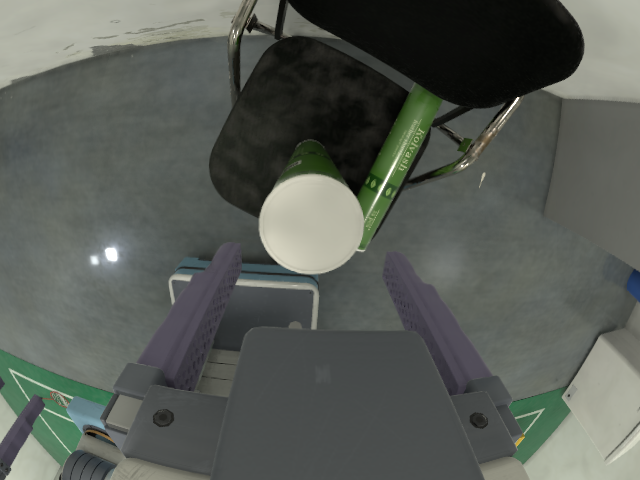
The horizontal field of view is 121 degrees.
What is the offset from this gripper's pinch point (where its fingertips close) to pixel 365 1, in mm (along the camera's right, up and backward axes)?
(65, 331, -145)

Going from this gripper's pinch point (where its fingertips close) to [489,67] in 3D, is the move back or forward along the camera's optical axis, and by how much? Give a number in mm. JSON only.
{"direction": "forward", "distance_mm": 152}

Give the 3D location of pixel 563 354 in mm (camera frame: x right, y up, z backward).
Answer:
(1782, -838, -1592)

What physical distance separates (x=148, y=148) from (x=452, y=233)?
129.9cm

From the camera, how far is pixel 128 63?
88.7cm

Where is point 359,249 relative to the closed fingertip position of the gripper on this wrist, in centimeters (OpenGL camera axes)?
(8.8, -0.8, -46.9)

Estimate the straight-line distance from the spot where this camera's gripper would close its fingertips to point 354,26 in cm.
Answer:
40.3

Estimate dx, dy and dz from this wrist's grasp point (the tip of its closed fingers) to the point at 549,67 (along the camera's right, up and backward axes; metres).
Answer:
(0.282, 0.221, -0.081)

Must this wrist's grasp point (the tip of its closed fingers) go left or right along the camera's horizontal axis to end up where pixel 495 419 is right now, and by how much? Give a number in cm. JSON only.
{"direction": "right", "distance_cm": 4.3}

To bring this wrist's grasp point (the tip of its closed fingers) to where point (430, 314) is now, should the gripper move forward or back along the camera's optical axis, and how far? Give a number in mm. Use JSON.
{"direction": "back", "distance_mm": 59}

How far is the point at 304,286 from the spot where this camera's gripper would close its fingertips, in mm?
865

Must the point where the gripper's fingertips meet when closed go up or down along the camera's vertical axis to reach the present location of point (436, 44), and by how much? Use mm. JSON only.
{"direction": "up", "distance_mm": 282}

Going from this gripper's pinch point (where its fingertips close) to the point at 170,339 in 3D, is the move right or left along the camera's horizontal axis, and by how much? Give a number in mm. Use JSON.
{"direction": "left", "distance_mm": 44}

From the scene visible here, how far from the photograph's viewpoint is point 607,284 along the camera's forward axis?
1387mm

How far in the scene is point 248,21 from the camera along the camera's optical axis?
39.6 cm

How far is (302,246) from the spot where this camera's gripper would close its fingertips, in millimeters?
39

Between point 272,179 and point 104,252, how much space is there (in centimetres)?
108.2

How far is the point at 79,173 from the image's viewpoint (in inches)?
40.76

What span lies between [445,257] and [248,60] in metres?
1.124

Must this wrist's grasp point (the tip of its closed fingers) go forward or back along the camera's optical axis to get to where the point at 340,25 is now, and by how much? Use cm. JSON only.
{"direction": "forward", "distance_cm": 22.4}
